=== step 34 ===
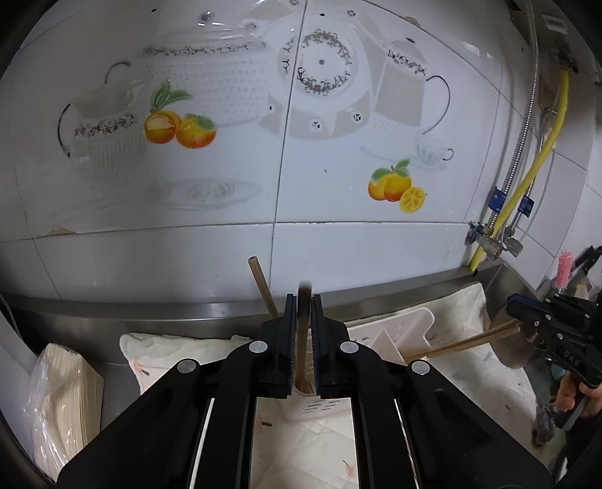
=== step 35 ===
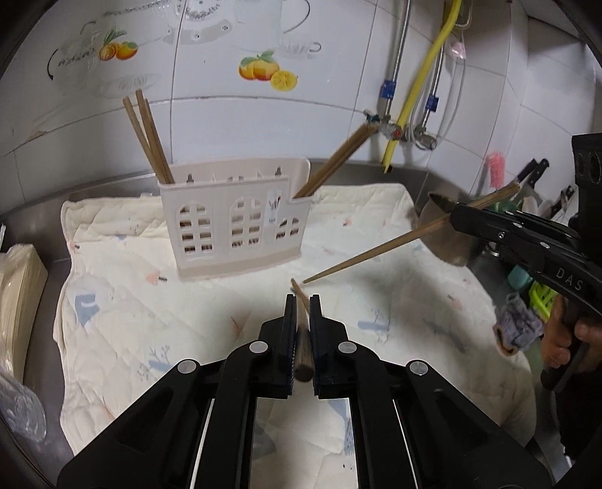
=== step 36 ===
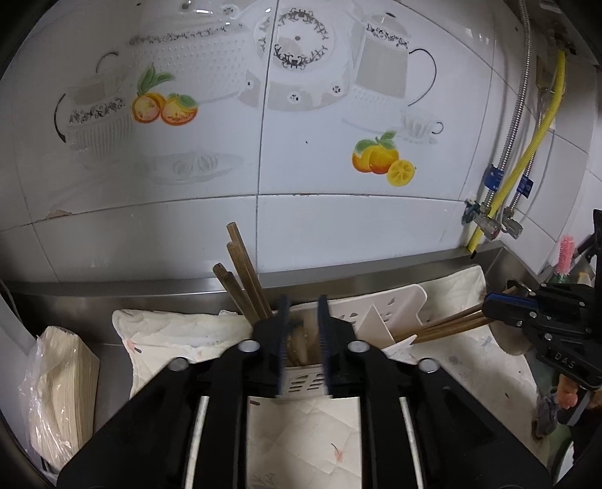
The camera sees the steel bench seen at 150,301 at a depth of 9.2 inches.
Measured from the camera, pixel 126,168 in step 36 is 6.6 inches away.
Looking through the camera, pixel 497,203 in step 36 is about 13.6 inches away.
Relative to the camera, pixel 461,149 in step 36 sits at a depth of 10.5 inches.
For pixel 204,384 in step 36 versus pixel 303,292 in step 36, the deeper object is pixel 303,292 in step 36.
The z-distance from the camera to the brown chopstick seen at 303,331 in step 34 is 4.6 inches.
